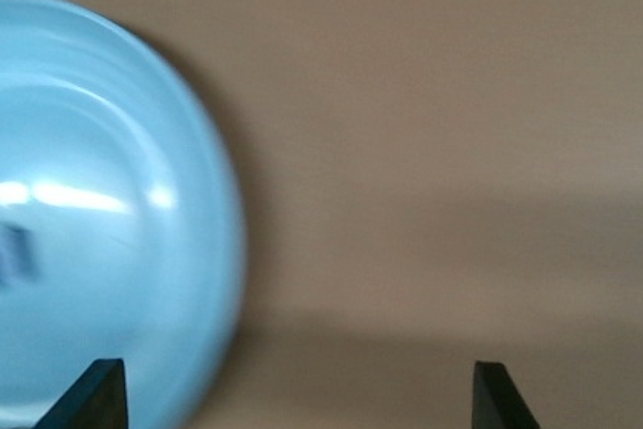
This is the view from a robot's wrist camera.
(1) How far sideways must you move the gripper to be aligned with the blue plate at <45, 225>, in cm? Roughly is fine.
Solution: left 11
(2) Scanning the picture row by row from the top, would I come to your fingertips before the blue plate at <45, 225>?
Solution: No
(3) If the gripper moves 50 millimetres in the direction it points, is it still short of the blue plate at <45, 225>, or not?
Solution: Yes
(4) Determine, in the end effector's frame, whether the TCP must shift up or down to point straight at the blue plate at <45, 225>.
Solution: up
